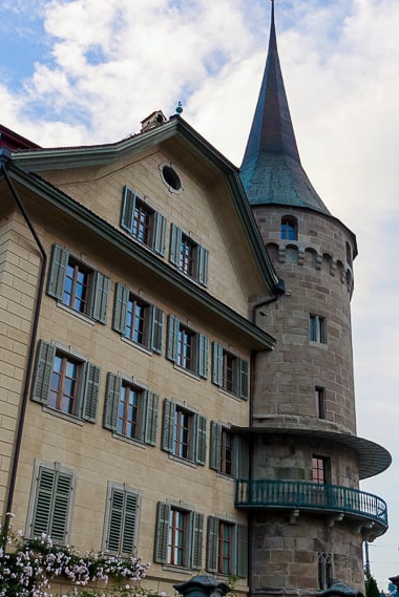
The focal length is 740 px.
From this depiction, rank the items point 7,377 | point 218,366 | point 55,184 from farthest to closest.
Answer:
point 218,366 → point 55,184 → point 7,377

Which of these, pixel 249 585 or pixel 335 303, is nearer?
pixel 249 585

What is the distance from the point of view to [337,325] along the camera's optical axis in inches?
1103

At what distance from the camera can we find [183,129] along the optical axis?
81.5 ft

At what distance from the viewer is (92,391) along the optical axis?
62.8 ft

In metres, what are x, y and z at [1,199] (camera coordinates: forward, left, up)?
(18.98, 4.89, 2.44)

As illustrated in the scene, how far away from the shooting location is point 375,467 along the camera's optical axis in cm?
2760

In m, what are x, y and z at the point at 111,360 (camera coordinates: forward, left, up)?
(20.08, 2.33, -1.66)

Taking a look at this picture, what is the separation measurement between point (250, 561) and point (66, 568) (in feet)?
27.5

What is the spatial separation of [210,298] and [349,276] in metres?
8.72

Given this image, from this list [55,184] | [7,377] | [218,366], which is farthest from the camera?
[218,366]

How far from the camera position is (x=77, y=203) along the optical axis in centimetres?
1962

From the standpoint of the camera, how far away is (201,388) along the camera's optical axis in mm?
23188

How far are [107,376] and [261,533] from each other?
26.0ft

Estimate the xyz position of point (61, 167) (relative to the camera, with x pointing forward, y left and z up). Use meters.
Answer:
(20.05, 3.61, 3.45)

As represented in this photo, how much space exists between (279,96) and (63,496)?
2621 cm

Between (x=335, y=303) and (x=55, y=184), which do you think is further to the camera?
(x=335, y=303)

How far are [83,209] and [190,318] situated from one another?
571cm

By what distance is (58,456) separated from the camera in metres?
17.7

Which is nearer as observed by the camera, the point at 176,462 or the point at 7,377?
the point at 7,377

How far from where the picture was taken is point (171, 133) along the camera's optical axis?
24.5 meters

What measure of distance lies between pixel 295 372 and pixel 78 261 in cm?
961

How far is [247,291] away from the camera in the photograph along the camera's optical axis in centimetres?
2734
